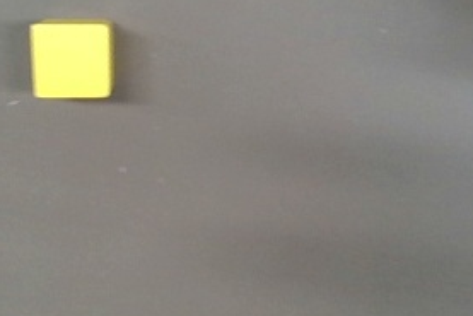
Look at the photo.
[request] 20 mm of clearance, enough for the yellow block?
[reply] no
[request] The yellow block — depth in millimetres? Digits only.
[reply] 437
